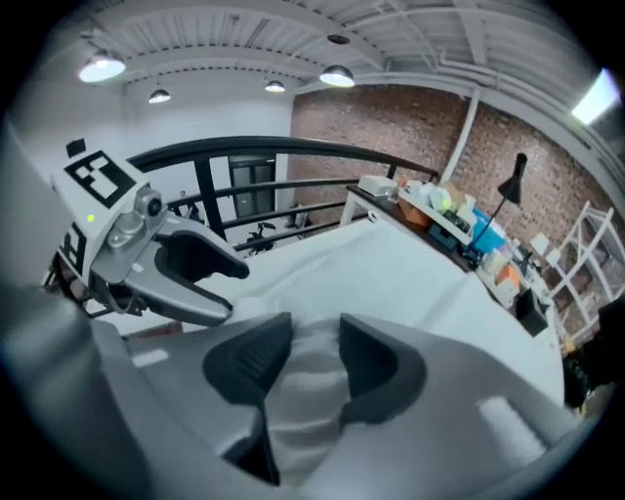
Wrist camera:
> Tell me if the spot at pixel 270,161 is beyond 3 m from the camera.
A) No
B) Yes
B
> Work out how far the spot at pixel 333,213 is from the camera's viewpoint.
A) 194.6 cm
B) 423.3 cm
B
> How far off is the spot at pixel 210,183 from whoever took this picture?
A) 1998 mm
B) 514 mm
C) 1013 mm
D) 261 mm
B
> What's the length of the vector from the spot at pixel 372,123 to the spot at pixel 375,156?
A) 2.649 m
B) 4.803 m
A
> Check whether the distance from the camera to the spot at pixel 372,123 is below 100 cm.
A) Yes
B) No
B
